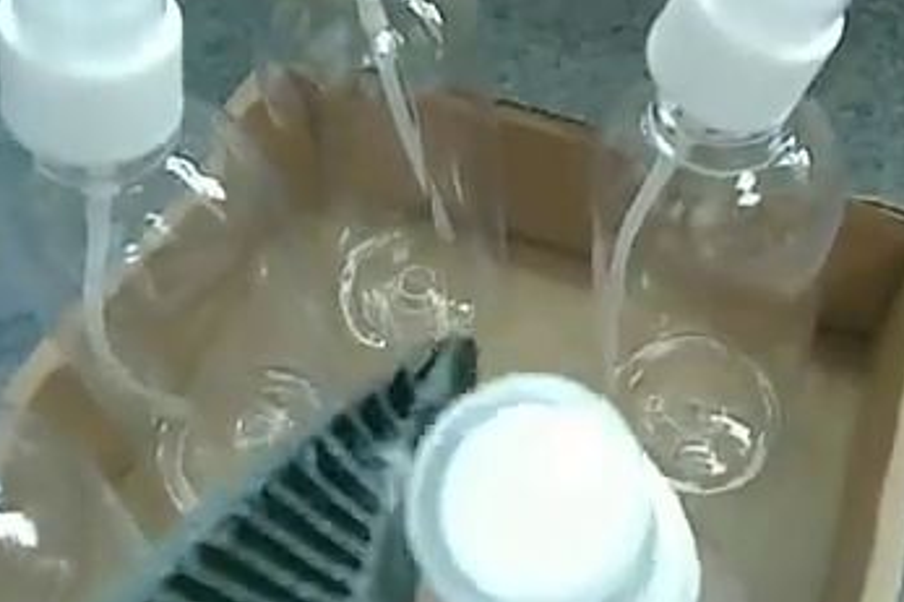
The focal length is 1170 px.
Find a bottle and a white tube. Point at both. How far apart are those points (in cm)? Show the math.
Bottle: pixel (720, 175), depth: about 17.3 cm
White tube: pixel (371, 14), depth: about 19.2 cm
Difference across the image: about 6.1 cm
Depth difference = 19.2 - 17.3 = 1.9 cm
Straight-line distance = sqrt(difference across the image^2 + depth difference^2) = sqrt(6.1^2 + 1.9^2) = 6.4 cm
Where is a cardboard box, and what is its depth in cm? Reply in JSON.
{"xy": [811, 535], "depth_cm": 23.1}
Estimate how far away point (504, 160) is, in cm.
25.6
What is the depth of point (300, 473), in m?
0.097
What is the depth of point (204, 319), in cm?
19.0
